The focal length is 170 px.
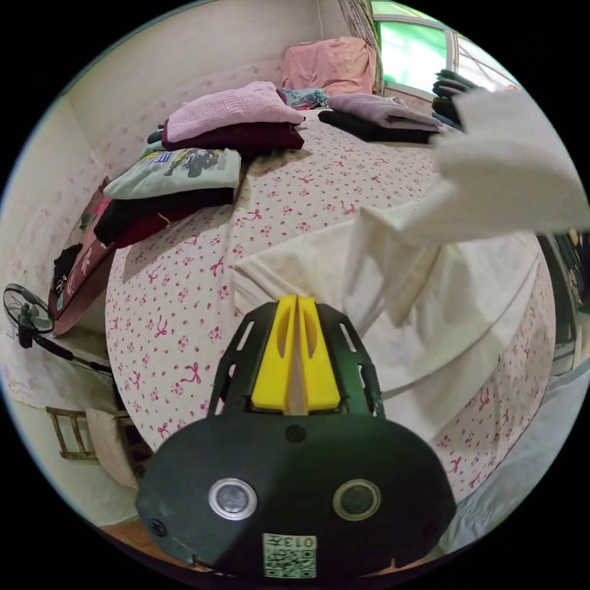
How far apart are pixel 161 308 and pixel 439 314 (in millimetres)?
334

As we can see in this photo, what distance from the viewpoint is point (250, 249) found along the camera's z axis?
8.15 inches

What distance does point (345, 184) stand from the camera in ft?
0.785

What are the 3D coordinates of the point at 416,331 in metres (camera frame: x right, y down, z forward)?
(0.114, 0.032, 0.140)

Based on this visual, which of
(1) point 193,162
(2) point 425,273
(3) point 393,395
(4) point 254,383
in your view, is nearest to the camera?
(4) point 254,383

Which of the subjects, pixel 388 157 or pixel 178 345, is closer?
pixel 178 345

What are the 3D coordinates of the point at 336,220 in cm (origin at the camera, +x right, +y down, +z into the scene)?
(5.1, -10.1, 20.8)

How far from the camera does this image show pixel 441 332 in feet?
0.437

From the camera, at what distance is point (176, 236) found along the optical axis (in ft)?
0.787

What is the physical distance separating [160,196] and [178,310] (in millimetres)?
174

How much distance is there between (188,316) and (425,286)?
0.273m

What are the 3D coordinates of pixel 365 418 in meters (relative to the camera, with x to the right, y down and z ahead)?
(0.024, 0.041, 0.048)

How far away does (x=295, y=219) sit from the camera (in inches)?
8.57

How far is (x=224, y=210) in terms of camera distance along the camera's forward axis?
9.65 inches

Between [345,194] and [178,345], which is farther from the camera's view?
[345,194]

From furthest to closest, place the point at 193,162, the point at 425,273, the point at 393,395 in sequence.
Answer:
the point at 193,162
the point at 425,273
the point at 393,395

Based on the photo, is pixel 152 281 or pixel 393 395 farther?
pixel 152 281

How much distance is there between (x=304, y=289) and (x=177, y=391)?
0.607 ft

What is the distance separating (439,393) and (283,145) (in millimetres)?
472

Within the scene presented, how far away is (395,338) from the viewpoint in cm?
14.4

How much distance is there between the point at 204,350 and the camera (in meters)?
0.166

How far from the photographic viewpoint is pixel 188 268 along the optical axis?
0.686 ft

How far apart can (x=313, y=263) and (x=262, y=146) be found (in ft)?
0.988
